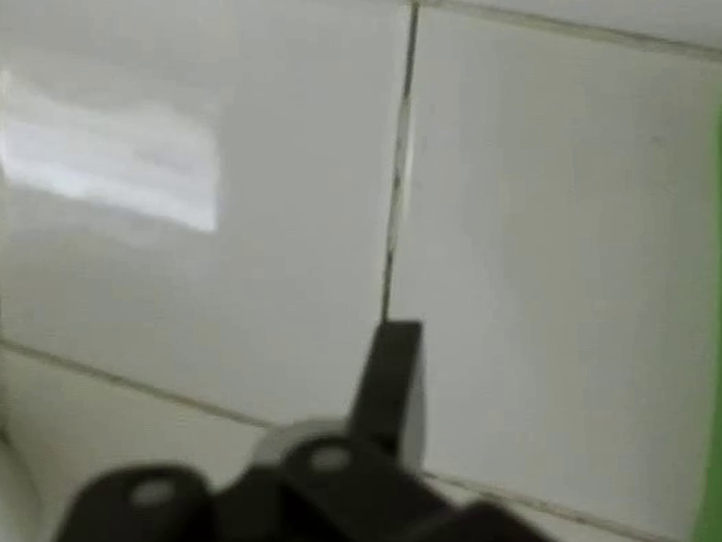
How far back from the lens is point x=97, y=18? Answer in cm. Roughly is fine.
About 25 cm
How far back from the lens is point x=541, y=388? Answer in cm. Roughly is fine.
About 23 cm
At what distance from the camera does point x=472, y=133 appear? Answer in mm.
About 216 mm
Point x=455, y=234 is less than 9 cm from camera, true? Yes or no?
No
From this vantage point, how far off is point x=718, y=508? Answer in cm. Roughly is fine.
About 20 cm
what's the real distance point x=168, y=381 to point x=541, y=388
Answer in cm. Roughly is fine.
About 10 cm
